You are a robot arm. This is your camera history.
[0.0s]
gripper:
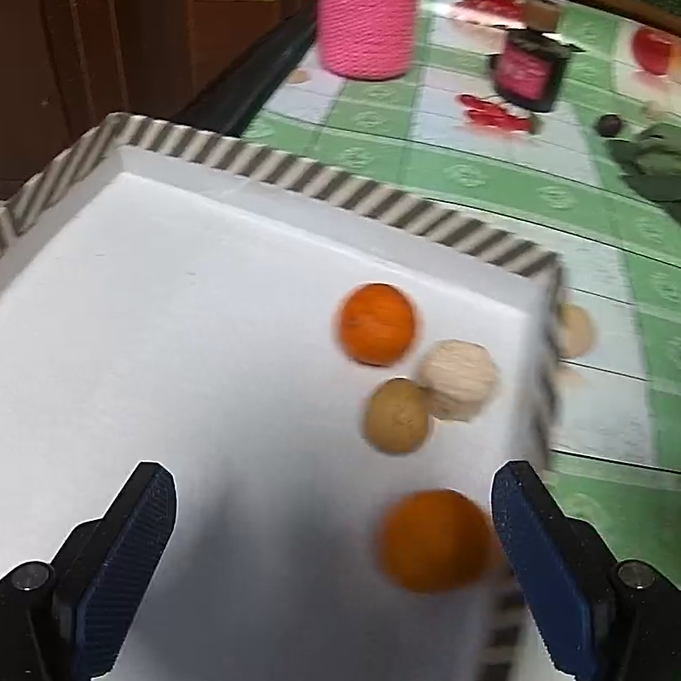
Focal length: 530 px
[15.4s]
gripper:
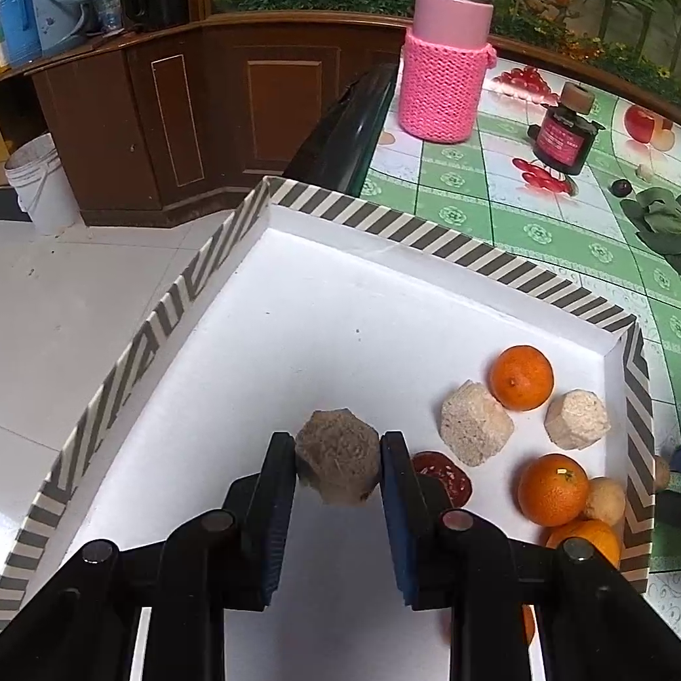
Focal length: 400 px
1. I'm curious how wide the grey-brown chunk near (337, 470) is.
2.3cm
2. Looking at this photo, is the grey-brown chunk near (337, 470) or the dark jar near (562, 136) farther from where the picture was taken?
the dark jar
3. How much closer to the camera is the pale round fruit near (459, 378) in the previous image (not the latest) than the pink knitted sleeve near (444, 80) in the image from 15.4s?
10.4cm
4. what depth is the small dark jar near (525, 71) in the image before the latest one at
35.8cm
